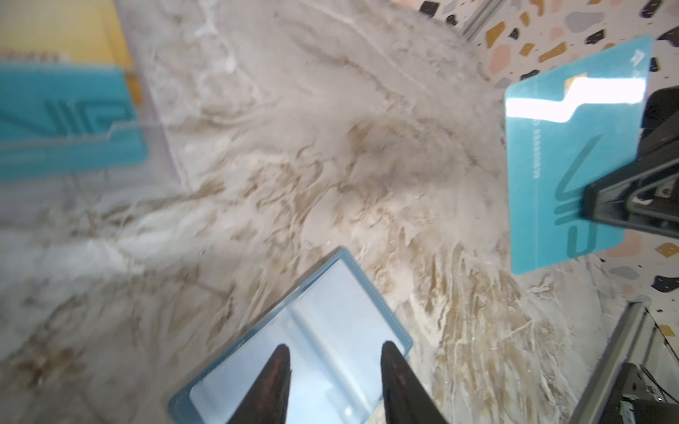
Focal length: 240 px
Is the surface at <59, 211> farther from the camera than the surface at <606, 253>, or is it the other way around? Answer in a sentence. Of the surface at <59, 211> and the surface at <606, 253>, the more distant from the viewpoint is the surface at <606, 253>.
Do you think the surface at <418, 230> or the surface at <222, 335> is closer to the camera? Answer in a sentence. Of the surface at <418, 230> and the surface at <222, 335>, the camera is closer to the surface at <222, 335>.
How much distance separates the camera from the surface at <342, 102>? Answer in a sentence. The z-distance from the camera to the surface at <342, 102> is 305mm.
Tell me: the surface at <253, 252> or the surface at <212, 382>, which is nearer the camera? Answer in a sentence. The surface at <253, 252> and the surface at <212, 382> differ in depth, and the closer of them is the surface at <212, 382>.
